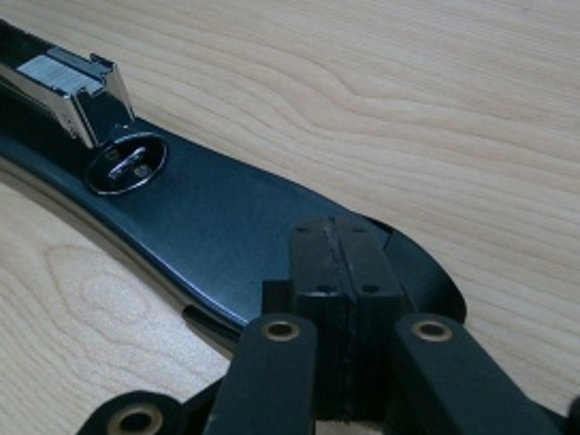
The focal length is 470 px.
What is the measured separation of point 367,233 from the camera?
95 millimetres

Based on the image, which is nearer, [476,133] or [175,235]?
[175,235]

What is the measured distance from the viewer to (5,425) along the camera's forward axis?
113 mm

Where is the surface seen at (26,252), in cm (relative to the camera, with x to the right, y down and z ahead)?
(-8.5, 1.1, 14.8)

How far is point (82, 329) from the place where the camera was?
129 mm

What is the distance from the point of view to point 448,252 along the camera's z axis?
0.14 m

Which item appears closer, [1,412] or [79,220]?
[1,412]

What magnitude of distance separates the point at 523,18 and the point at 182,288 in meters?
0.20

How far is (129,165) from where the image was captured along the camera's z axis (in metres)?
0.15

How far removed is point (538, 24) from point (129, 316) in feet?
0.70

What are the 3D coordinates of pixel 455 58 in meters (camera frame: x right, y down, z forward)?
(0.071, -0.068, 0.200)

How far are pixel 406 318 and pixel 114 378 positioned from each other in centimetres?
8.3

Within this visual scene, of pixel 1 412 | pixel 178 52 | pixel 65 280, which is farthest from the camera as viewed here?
pixel 178 52

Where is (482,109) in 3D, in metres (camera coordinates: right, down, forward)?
(0.073, -0.041, 0.177)

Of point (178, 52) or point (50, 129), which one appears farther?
point (178, 52)

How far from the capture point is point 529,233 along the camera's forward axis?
0.455ft

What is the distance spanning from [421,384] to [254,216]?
0.230 feet

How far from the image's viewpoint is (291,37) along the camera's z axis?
221mm

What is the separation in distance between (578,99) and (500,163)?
5.0 cm

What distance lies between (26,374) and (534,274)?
14.1 centimetres

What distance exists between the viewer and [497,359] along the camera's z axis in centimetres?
11.5

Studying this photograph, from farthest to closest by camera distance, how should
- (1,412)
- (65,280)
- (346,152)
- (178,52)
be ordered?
1. (178,52)
2. (346,152)
3. (65,280)
4. (1,412)

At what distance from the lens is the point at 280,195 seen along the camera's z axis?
124 mm
